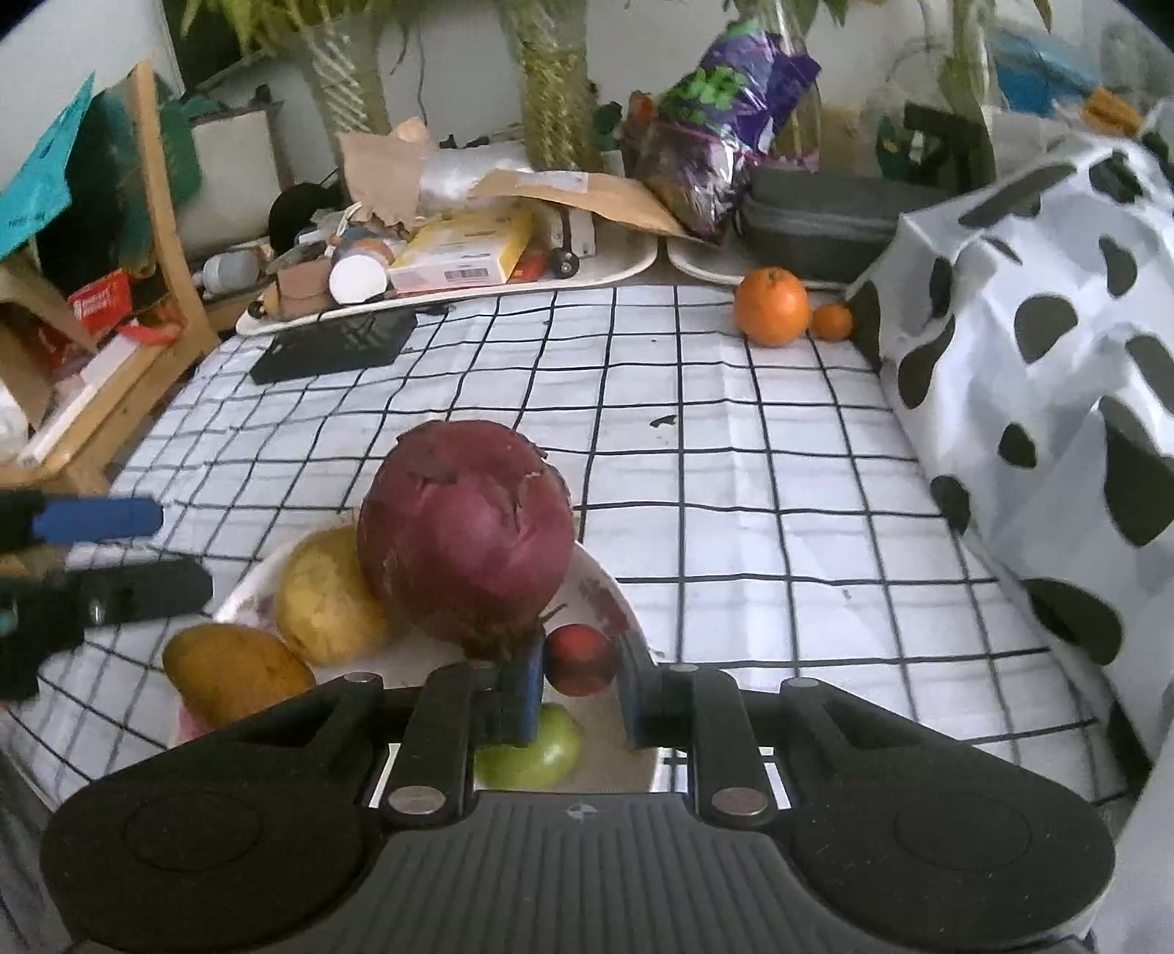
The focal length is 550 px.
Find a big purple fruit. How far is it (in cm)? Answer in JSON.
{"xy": [465, 535], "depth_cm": 15.2}
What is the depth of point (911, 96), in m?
0.362
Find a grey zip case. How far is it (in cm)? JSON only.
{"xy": [829, 213], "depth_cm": 31.6}
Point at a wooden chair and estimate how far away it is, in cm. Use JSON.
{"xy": [169, 256], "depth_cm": 64.5}
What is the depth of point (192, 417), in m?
0.388
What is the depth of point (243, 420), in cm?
37.0
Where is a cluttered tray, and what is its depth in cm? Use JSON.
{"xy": [455, 256], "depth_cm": 42.4}
